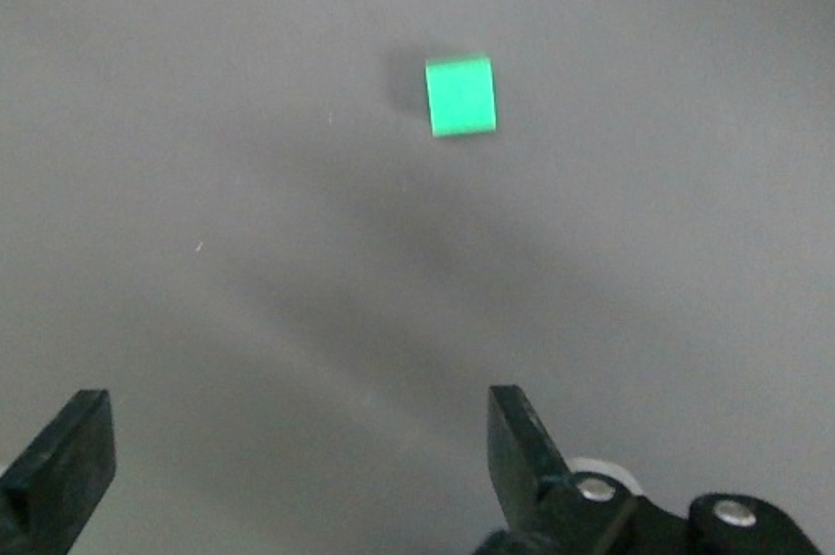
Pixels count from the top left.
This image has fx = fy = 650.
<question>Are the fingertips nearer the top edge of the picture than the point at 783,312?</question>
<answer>no</answer>
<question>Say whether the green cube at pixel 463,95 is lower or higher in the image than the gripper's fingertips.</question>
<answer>higher</answer>
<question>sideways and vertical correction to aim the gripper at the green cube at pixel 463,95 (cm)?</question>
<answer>7.9cm to the right and 9.6cm up</answer>
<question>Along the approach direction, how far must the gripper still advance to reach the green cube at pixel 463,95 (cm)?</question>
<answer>around 21.7cm</answer>
